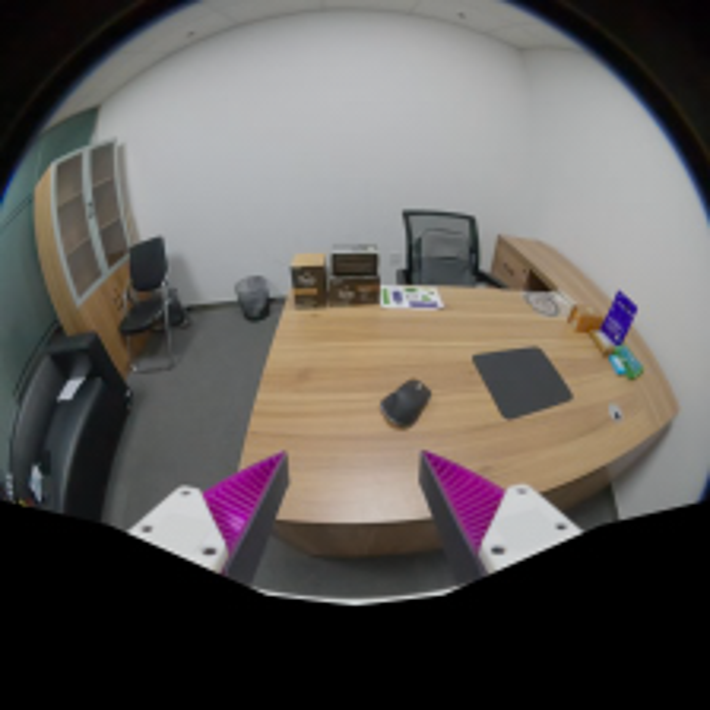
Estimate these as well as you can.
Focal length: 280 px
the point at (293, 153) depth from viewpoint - 1.435 meters.
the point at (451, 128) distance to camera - 1.288 meters.
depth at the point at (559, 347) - 0.697 meters.
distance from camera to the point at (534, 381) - 0.595 meters.
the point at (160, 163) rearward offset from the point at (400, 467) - 0.817 meters.
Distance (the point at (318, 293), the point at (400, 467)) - 0.540 meters.
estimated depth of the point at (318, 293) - 0.796 meters.
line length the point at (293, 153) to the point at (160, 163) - 1.111 meters.
